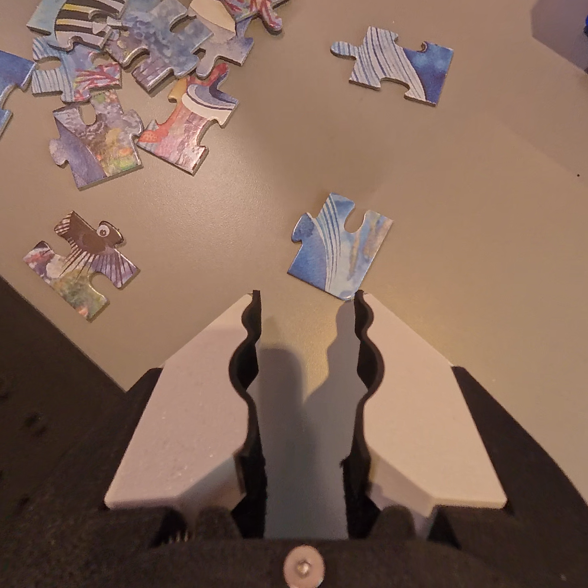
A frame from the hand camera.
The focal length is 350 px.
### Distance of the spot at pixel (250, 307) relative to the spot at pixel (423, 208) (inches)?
around 4.2 in

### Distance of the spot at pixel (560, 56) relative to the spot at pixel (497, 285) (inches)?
around 5.1 in

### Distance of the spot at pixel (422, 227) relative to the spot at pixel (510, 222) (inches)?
around 1.7 in

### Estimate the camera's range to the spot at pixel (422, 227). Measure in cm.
around 17.2 cm

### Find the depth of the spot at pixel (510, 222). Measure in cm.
around 16.9 cm

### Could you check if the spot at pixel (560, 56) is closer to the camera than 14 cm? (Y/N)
N

